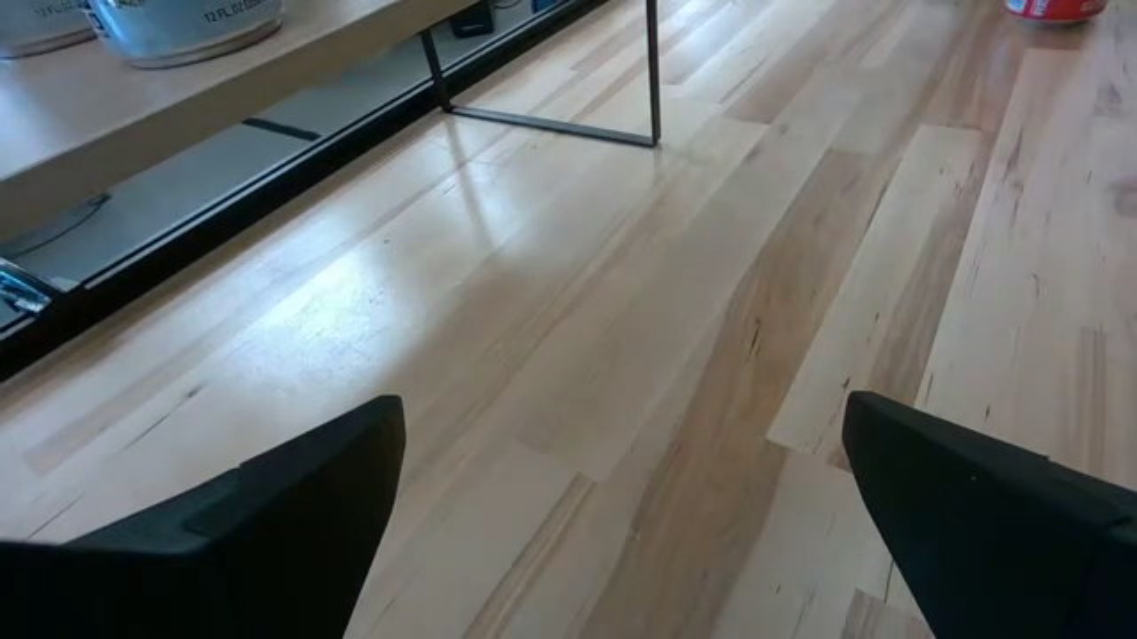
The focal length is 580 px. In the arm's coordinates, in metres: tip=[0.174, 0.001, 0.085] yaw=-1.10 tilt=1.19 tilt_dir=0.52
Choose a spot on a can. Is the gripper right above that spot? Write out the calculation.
Can: at (160, 32)
Going straight down, the gripper lands at: (643, 630)
Error right in the picture ~ -0.128 m
Error up in the picture ~ 0.116 m
Picture right, in the arm's axes = (cos(yaw), sin(yaw)) = (cos(-1.10), sin(-1.10)) = (0.454, -0.891)
Picture up, in the arm's axes = (-sin(yaw), cos(yaw)) = (0.891, 0.454)
Move = error right * picture right + error up * picture up = -0.128 * (0.454, -0.891) + 0.116 * (0.891, 0.454) = (0.045, 0.167) m
New position = tip + move = (0.174, 0.001) + (0.045, 0.167) = (0.219, 0.168) m
Distance to move = sqrt(0.045**2 + 0.167**2) = 0.173 m
Lined up (within 0.02 m)? 0.173 >= 0.02, so no
